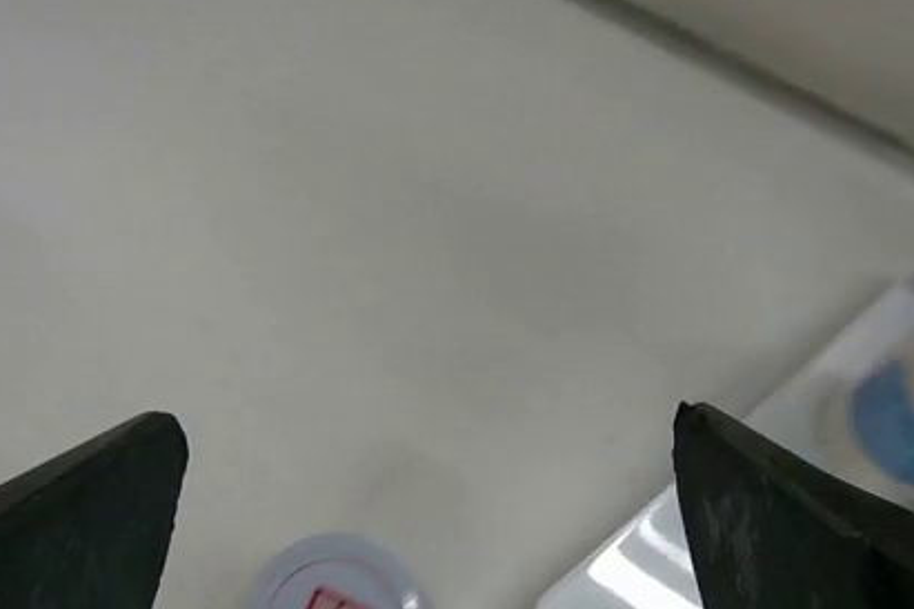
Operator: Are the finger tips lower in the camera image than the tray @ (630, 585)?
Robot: No.
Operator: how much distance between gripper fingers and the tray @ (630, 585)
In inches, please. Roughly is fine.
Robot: 10 inches.
